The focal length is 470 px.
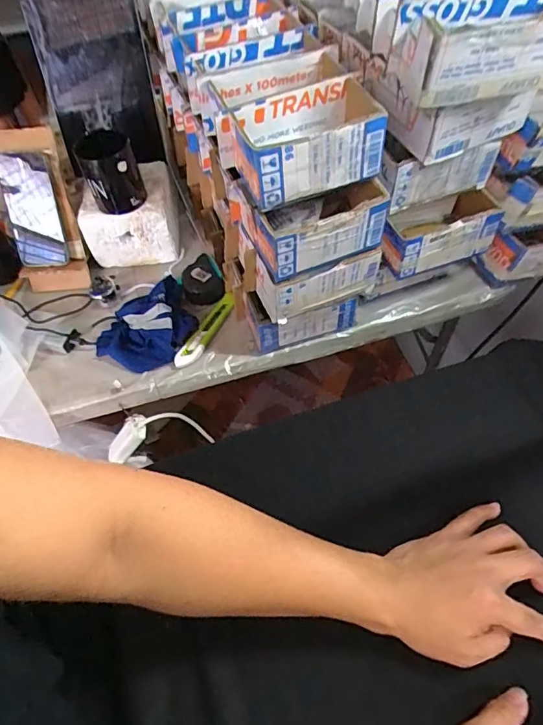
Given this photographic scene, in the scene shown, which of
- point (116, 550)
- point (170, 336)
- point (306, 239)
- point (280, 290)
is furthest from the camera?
point (170, 336)

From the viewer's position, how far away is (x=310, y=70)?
61.4 cm

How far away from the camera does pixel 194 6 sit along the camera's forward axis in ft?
2.24

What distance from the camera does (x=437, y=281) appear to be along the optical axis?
815mm

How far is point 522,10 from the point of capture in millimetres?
503

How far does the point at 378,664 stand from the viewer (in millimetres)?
391

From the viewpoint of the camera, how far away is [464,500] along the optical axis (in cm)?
46.4

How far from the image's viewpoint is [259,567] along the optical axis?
0.34 m

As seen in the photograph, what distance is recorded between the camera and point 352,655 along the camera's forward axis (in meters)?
0.40

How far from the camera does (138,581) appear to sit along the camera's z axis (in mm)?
309

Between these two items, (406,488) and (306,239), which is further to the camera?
(306,239)

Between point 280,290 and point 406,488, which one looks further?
point 280,290

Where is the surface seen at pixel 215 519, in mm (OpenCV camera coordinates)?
(-40, 111, 334)

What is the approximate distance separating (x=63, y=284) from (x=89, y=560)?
2.180ft

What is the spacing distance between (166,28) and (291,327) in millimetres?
477

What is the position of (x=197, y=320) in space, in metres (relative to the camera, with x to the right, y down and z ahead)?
(-0.119, -0.069, 0.767)

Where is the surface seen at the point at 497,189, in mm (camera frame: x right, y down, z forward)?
(352, -269, 736)

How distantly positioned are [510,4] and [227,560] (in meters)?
0.61

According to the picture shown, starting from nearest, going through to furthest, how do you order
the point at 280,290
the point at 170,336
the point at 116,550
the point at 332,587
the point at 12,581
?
1. the point at 12,581
2. the point at 116,550
3. the point at 332,587
4. the point at 280,290
5. the point at 170,336

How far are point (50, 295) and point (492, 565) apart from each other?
2.614 ft

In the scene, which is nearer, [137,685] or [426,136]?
[137,685]

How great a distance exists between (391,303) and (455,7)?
41.5 centimetres

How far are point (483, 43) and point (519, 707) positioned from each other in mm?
587
